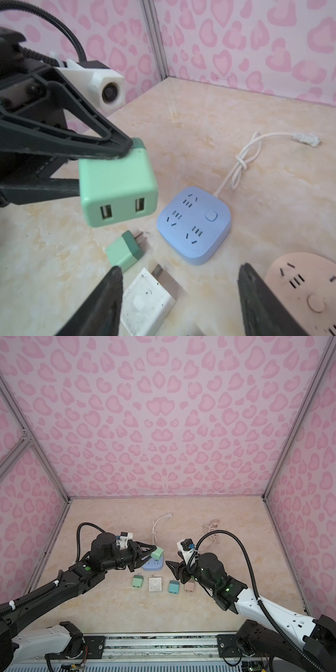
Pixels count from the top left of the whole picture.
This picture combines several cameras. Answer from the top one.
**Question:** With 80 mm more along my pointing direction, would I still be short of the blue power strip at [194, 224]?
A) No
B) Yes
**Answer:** B)

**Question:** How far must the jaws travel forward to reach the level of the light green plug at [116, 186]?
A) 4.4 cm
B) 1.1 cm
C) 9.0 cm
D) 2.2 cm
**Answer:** D)

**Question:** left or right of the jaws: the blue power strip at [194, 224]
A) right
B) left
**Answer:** A)

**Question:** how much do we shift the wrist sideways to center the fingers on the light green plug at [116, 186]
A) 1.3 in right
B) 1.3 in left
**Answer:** B)

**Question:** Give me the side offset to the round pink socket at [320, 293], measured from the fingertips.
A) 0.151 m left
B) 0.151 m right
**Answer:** B)

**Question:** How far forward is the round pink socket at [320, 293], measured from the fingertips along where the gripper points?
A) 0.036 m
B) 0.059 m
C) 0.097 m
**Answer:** B)

